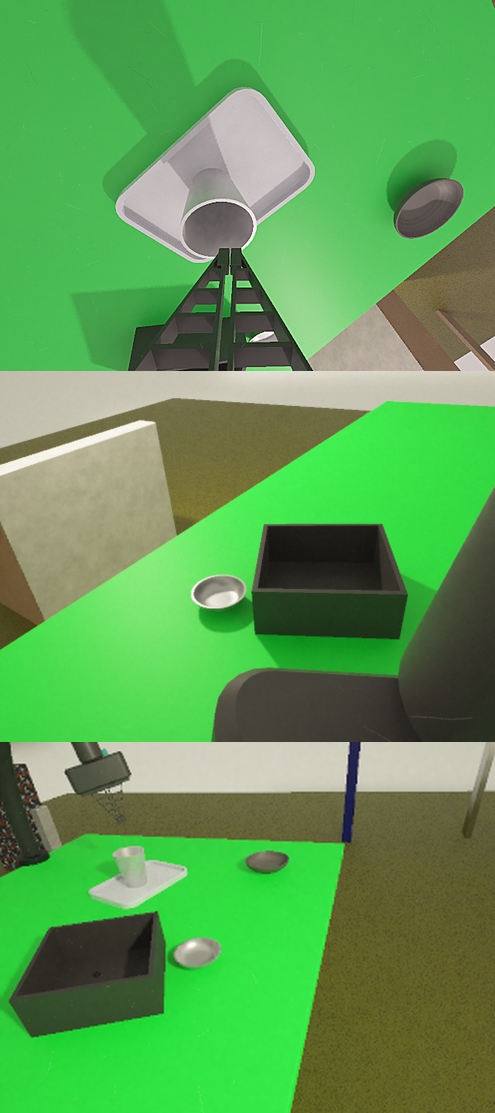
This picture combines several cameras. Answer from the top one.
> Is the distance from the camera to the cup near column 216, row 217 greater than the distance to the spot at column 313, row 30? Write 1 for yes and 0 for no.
1
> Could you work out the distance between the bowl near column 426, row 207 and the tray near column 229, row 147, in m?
approximately 0.350 meters
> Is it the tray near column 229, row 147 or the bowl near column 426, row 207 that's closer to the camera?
the tray
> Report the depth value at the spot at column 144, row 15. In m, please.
approximately 0.202 meters
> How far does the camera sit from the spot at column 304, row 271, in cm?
approximately 42.2 centimeters
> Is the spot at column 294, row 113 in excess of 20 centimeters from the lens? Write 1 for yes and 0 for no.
1
